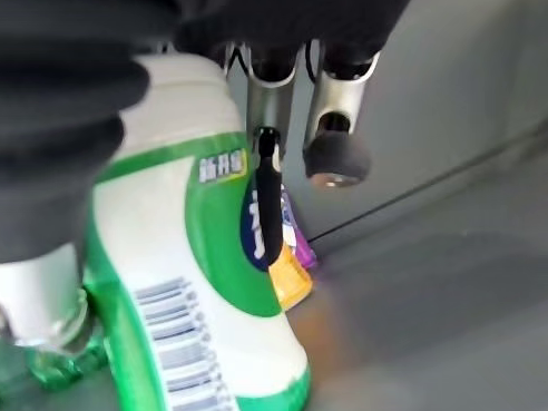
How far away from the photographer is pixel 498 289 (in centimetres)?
10.9

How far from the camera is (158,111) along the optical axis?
0.243ft

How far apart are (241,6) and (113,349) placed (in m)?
0.075

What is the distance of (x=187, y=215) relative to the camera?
7.6cm

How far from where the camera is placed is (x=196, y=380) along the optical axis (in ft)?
0.247

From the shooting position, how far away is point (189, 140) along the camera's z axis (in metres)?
0.076

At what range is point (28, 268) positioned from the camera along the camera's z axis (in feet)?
0.201

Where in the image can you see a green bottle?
(191,303)

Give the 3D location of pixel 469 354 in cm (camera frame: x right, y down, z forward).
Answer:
(4.5, 3.5, 8.6)

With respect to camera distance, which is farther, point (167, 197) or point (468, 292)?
point (468, 292)

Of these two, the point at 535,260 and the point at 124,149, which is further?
the point at 535,260

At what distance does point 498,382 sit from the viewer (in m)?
0.073

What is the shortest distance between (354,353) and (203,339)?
0.055m

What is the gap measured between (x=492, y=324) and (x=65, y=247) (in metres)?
0.101

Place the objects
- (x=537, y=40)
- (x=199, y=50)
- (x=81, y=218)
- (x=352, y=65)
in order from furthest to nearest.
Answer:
1. (x=537, y=40)
2. (x=352, y=65)
3. (x=199, y=50)
4. (x=81, y=218)

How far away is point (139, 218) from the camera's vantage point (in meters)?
0.074

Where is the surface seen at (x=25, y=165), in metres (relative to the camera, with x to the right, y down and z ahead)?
(-0.037, -0.006, 0.049)

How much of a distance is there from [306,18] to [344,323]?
0.108 meters
